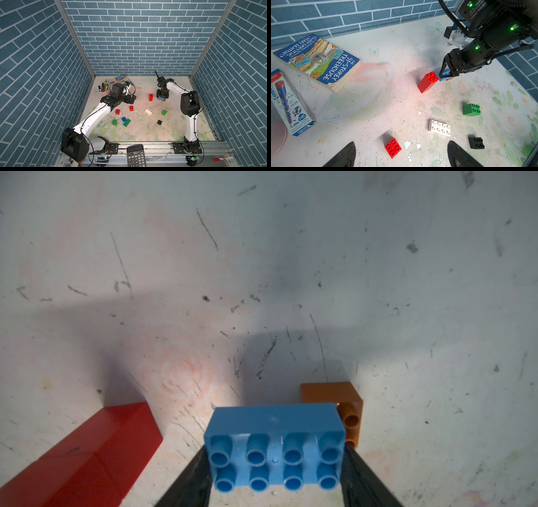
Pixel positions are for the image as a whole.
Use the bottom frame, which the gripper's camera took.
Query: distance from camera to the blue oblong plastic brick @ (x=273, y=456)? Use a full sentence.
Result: In camera coordinates, the blue oblong plastic brick @ (x=273, y=456) has a depth of 84 mm.
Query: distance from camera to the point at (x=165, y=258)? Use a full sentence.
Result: In camera coordinates, the point at (x=165, y=258) has a depth of 99 mm.
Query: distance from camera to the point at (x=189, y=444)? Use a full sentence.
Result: In camera coordinates, the point at (x=189, y=444) has a depth of 139 mm.
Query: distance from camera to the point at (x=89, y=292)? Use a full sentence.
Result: In camera coordinates, the point at (x=89, y=292) has a depth of 106 mm.
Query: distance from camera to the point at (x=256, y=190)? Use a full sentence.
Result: In camera coordinates, the point at (x=256, y=190) has a depth of 88 mm.
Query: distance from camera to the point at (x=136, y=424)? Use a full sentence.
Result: In camera coordinates, the point at (x=136, y=424) has a depth of 117 mm.
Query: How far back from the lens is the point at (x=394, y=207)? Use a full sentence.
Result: Relative to the camera, the point at (x=394, y=207) sits at a depth of 89 mm.
